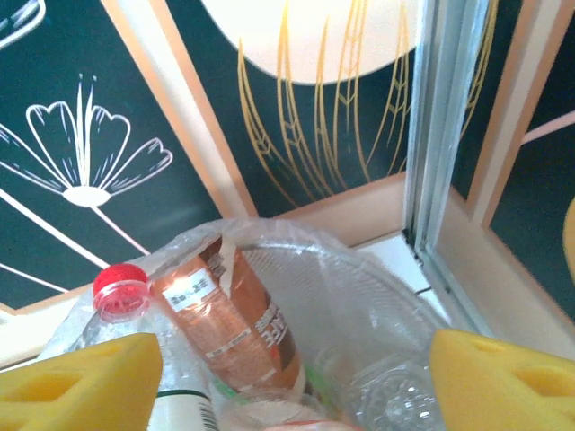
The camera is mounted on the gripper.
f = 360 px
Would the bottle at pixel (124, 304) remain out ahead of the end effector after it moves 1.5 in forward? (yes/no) yes
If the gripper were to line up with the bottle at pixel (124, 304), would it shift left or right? From what I can see, left.
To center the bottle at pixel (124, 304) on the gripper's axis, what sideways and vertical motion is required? It's 3.6 in to the left and 2.2 in down.
